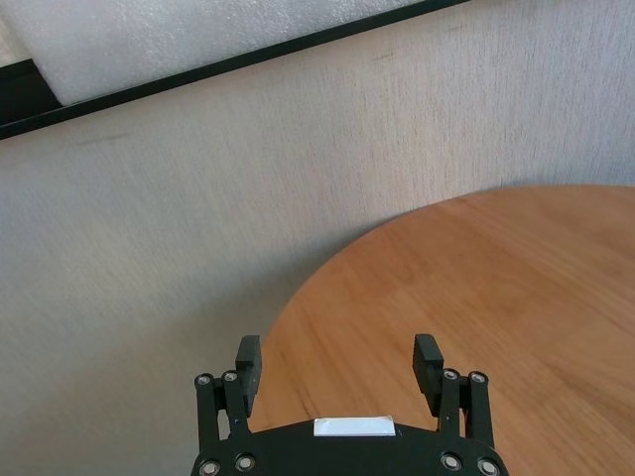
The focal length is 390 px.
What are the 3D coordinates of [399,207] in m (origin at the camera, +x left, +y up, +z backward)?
(-0.118, 0.047, -0.533)

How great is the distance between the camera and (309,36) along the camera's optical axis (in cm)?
36.6

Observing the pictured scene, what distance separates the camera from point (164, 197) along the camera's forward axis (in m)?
0.476

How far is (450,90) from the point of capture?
447mm

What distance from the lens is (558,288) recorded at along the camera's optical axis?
37.8 cm

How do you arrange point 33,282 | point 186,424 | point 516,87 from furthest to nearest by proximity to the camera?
point 186,424 > point 33,282 > point 516,87

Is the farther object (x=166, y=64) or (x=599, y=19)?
(x=599, y=19)

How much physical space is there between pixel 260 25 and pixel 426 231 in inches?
11.88

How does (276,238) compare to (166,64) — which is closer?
(166,64)

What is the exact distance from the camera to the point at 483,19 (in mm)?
406

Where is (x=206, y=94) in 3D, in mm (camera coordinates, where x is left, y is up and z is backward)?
(113, 157, -412)

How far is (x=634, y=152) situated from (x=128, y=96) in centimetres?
64.2

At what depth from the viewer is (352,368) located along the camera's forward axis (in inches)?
14.41

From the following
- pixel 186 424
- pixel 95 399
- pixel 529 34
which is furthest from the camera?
pixel 186 424

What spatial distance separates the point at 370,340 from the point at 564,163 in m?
0.380

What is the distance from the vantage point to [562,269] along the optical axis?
39.5cm

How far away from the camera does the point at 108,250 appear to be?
509 mm

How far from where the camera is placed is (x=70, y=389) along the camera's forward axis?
66.0 centimetres

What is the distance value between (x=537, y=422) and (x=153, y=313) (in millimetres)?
506

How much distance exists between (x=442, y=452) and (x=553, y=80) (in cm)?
50.1

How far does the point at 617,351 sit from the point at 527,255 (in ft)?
0.427

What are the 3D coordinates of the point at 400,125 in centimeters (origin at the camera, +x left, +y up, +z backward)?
(-10.4, 13.9, -46.4)

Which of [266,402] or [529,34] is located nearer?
[266,402]
